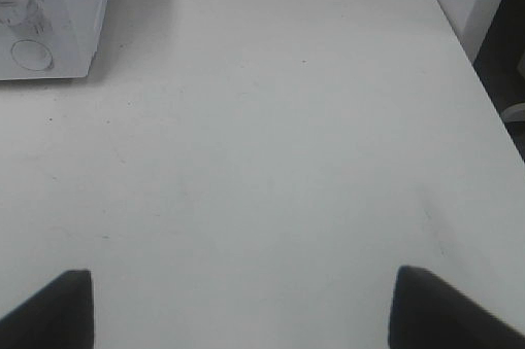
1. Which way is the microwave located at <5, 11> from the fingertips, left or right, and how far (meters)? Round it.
0.19 m left
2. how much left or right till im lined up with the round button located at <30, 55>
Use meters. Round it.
0.19 m left
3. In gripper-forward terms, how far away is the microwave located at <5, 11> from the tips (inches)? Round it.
14 in
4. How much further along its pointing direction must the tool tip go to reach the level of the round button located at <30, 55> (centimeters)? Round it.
40 cm
